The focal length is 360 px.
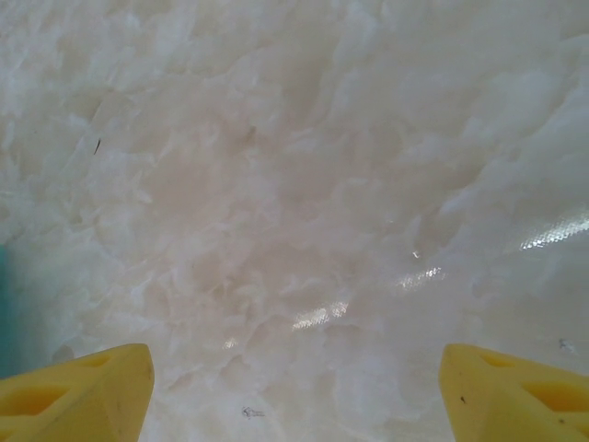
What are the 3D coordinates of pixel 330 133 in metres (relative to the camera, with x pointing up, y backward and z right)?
(0.047, -0.186, 0.018)

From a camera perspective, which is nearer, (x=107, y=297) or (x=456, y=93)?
(x=456, y=93)

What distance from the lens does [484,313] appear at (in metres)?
0.152

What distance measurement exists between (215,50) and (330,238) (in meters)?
0.136

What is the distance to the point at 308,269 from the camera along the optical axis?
0.184 metres

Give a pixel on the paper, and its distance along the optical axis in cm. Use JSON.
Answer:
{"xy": [2, 304], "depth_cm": 28.3}

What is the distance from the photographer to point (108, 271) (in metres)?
0.240

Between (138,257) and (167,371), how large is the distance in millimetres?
73

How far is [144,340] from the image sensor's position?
0.223 metres

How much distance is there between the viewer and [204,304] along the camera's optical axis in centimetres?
20.7

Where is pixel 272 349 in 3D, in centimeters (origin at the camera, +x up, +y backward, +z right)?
(-6.5, -18.9, -1.1)

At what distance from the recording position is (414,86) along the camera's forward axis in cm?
17.1

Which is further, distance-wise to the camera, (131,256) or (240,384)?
(131,256)

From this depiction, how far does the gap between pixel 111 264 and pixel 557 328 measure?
246 millimetres

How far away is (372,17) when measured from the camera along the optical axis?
182mm

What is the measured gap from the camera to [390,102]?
0.574 feet

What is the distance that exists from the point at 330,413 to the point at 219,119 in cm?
17.1

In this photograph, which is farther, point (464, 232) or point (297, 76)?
point (297, 76)
